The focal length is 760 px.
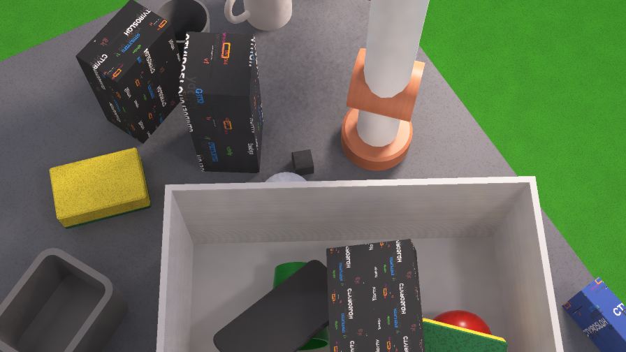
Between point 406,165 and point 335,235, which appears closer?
point 335,235

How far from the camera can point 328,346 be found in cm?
87.9

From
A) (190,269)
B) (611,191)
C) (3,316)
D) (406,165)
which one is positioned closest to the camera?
(3,316)

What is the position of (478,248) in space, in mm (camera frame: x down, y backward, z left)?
(88, -929, -202)

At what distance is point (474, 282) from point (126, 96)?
0.464 meters

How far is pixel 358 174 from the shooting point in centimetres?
97.1

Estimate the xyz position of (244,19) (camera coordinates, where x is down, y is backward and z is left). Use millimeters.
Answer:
(-214, -1038, 93)

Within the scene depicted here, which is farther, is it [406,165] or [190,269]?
[406,165]

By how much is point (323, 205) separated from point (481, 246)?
228 mm

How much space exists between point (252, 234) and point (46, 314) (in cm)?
25.8

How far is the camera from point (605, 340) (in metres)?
0.857

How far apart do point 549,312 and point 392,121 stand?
28.7cm

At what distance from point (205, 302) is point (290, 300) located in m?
0.128

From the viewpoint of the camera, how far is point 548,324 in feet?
2.404

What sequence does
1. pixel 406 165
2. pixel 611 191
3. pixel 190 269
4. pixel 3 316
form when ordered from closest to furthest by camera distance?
pixel 3 316, pixel 190 269, pixel 406 165, pixel 611 191

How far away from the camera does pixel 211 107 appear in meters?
0.816

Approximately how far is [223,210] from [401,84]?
235 mm

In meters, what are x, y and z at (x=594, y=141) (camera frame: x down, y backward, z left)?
(-0.089, -1.961, -0.723)

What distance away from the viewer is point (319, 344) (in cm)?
86.5

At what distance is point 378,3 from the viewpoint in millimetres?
671

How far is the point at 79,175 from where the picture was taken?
0.928 meters

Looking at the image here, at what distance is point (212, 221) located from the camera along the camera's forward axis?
2.816 feet
